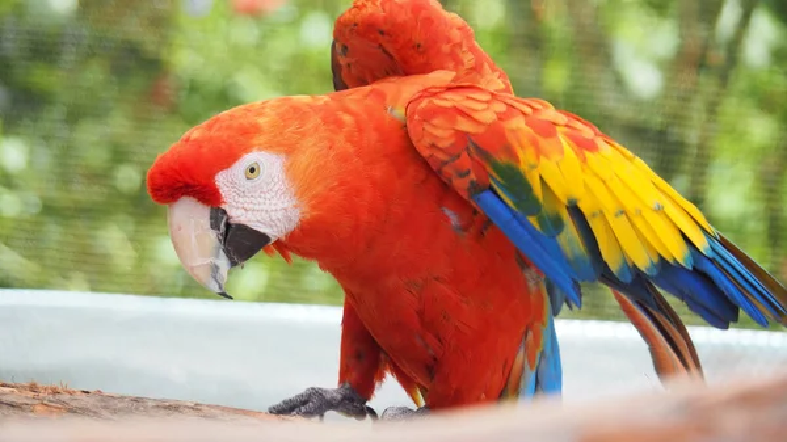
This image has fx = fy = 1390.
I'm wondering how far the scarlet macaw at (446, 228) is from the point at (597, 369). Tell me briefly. Around 33.5 cm.
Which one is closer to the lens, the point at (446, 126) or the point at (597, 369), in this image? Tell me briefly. The point at (446, 126), by the look of it.
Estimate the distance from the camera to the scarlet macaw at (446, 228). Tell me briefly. 93.0 cm from the camera.
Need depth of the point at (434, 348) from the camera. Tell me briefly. Around 95.8 cm.
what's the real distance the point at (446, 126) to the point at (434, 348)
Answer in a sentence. The distance is about 16.0 cm.
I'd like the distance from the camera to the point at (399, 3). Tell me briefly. About 100.3 cm.
